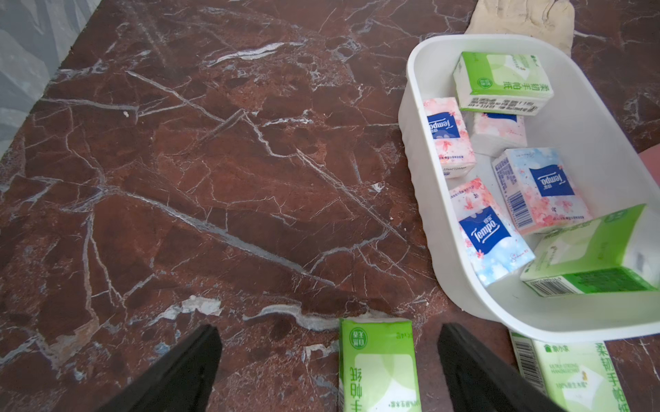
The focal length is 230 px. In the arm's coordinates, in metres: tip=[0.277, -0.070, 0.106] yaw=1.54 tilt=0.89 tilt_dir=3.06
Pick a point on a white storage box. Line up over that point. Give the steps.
White storage box: pixel (421, 150)
Going straight down, the gripper lands at: (320, 325)
Error right in the picture ≈ 0.078 m
Error up in the picture ≈ 0.121 m
Picture right, in the arm's axes = (cos(yaw), sin(yaw)) = (cos(1.54), sin(1.54)) = (0.031, 1.000)
Picture up, in the arm's axes = (-sin(yaw), cos(yaw)) = (-1.000, 0.031)
Move = error right × picture right + error up × picture up = 0.078 × (0.031, 1.000) + 0.121 × (-1.000, 0.031) = (-0.119, 0.082) m
Goal = tip + move = (0.277, -0.070) + (-0.119, 0.082) = (0.158, 0.012) m
Length of the move = √((-0.119)² + 0.082²) = 0.145 m
Lined up before the move (within 0.02 m)? 0.145 ≥ 0.02, so no
